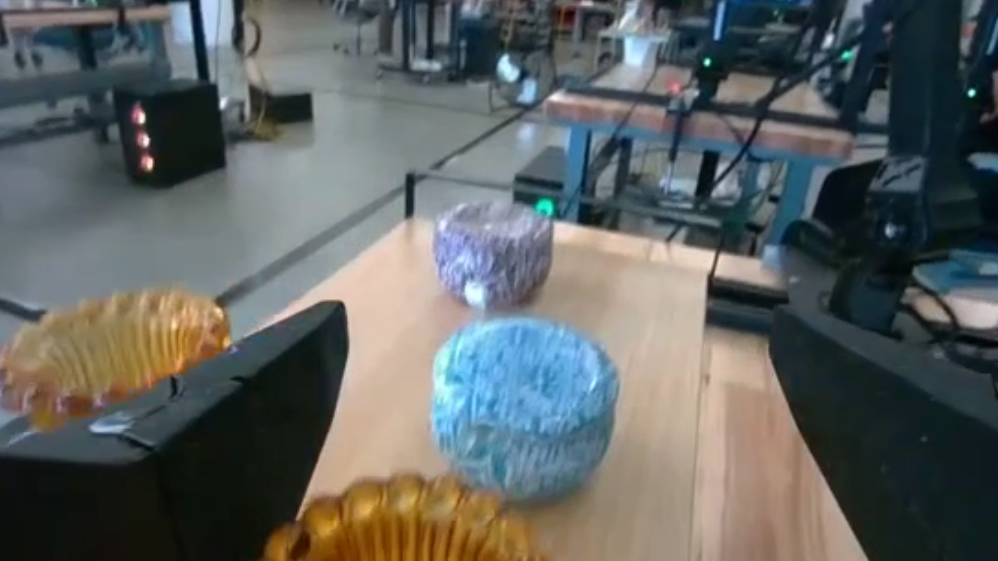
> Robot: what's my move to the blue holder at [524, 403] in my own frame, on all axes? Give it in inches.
left: 0.3, then down: 2.1, then forward: 2.3
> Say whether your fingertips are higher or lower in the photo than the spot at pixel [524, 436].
higher
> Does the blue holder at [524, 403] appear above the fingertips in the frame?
no
